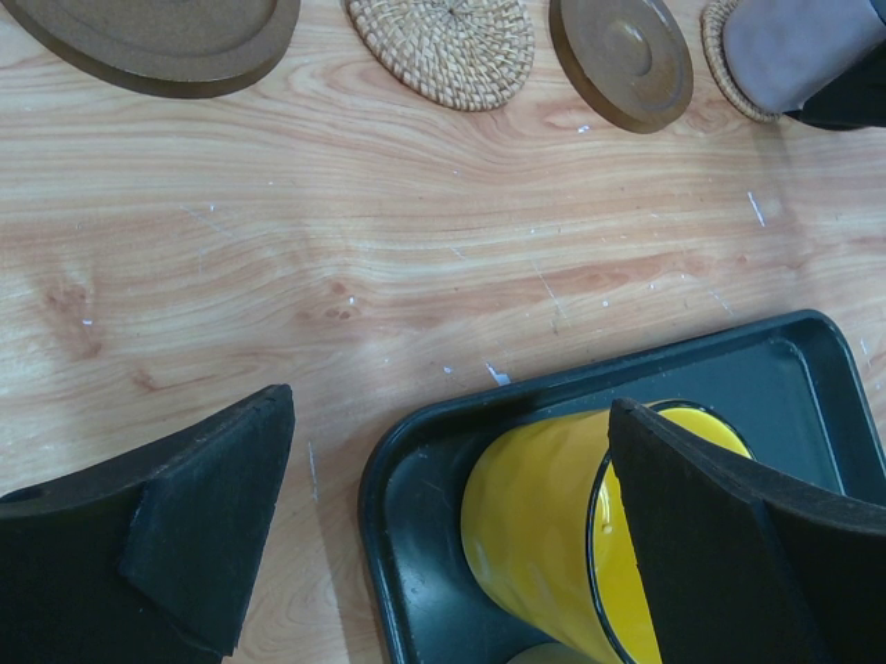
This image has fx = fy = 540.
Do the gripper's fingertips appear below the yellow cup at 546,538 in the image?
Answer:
no
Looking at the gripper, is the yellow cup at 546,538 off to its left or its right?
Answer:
right
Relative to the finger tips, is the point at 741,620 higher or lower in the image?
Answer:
lower
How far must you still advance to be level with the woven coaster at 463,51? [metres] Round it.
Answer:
0.20
